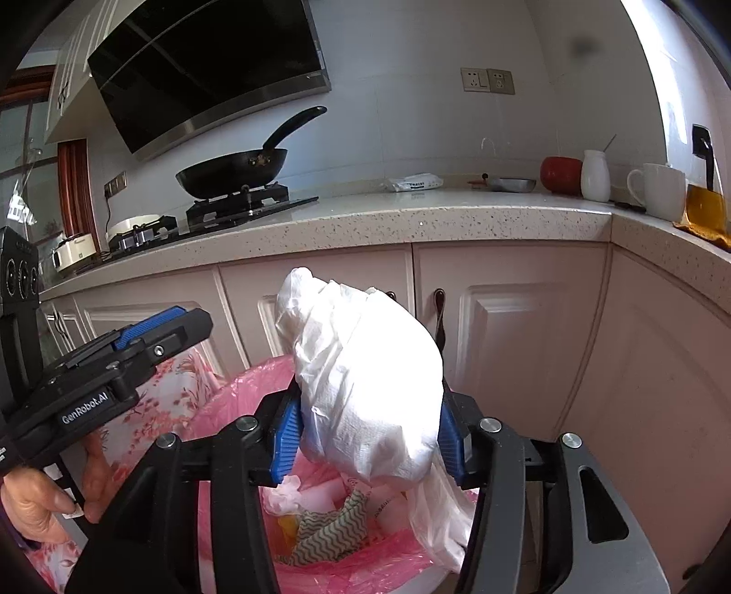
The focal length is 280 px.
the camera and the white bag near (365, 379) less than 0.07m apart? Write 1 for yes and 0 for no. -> 0
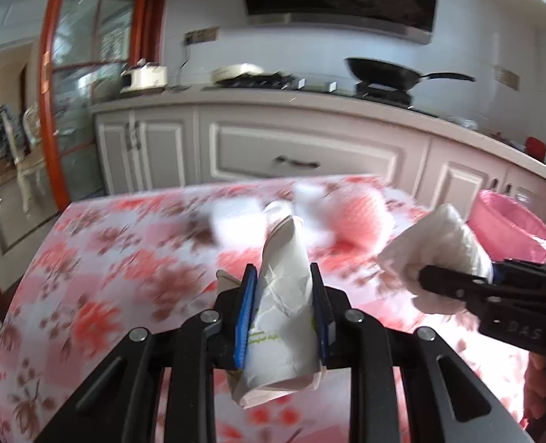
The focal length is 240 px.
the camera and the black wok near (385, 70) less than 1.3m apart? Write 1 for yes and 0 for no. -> 1
